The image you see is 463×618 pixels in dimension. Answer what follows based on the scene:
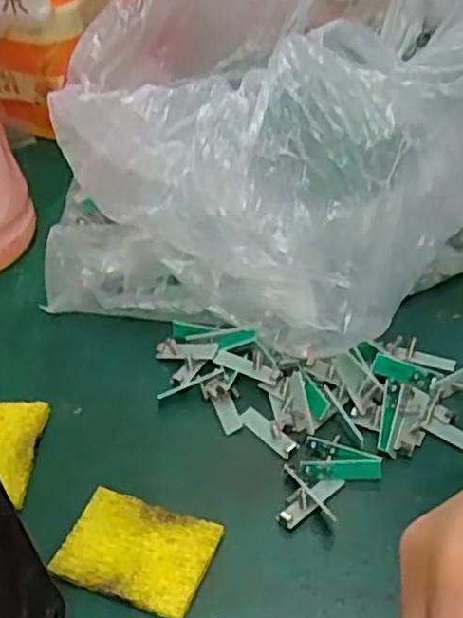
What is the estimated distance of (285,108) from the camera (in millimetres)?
287

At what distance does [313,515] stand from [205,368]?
9.0 cm

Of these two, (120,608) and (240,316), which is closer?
(120,608)

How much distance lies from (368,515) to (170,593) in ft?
0.27

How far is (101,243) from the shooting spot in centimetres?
36.9

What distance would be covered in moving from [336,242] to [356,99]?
0.05m

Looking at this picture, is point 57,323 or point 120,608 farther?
point 57,323

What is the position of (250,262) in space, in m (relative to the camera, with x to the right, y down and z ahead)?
(0.008, -0.017, 0.297)

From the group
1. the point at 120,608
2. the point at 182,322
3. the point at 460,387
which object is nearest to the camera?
the point at 120,608

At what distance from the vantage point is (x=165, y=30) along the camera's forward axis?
1.243 feet

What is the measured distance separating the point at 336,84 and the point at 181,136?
0.06 meters

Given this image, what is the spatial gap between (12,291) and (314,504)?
0.21 metres

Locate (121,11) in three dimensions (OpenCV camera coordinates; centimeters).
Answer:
(-4.8, -12.6, 35.2)

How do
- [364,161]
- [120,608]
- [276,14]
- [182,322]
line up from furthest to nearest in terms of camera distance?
[276,14] > [182,322] > [364,161] > [120,608]

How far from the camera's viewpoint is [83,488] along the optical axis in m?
0.29

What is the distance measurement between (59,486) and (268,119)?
6.53 inches

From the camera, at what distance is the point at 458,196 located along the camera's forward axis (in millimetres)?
306

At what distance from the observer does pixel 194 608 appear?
0.24 metres

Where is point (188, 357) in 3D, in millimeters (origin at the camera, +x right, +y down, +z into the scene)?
(-20, 24, 334)

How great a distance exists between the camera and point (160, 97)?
29.9 cm

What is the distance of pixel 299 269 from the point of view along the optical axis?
0.29 meters

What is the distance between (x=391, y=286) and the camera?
30.9 centimetres

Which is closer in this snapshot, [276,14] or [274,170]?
[274,170]
